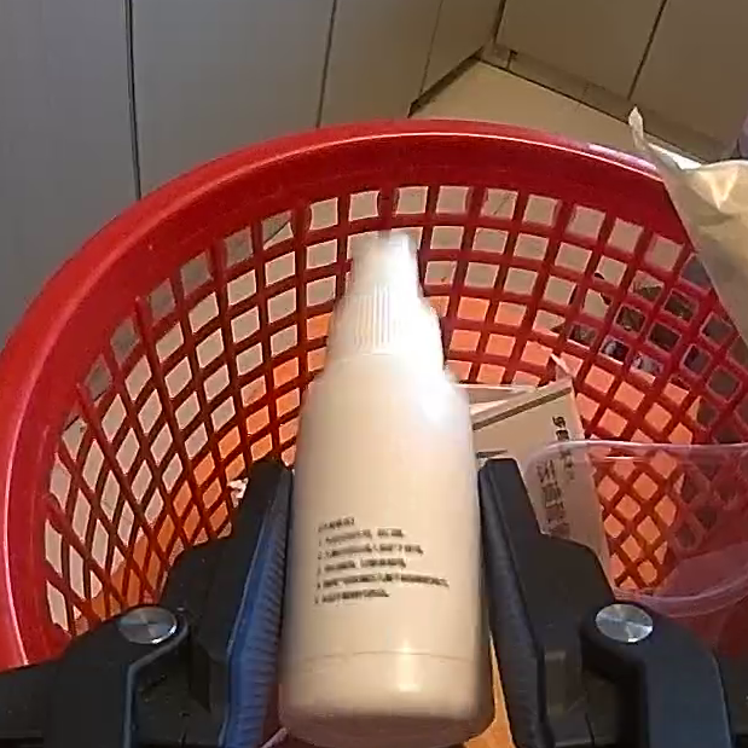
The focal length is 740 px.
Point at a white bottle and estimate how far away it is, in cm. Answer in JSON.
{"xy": [388, 666], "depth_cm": 8.5}
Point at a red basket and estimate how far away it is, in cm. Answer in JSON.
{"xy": [160, 365], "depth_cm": 16.6}
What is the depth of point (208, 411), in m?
0.19
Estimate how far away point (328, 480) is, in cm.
10.4
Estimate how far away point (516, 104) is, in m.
1.63
